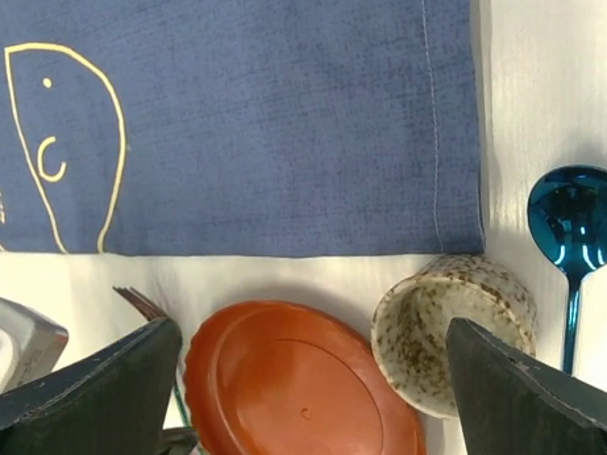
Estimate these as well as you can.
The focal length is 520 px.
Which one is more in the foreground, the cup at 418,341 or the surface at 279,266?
Of the cup at 418,341 and the surface at 279,266, the camera is closer to the cup at 418,341.
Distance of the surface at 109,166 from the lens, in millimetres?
Relative to the camera, the surface at 109,166 sits at a depth of 351 mm.
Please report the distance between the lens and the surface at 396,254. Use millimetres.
Along the camera's viewing axis, the surface at 396,254 is 259 mm out.
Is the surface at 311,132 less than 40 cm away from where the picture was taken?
Yes
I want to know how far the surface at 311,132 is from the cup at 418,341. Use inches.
The surface at 311,132 and the cup at 418,341 are 4.7 in apart.
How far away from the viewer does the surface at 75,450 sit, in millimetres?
The distance from the camera to the surface at 75,450 is 86 mm.
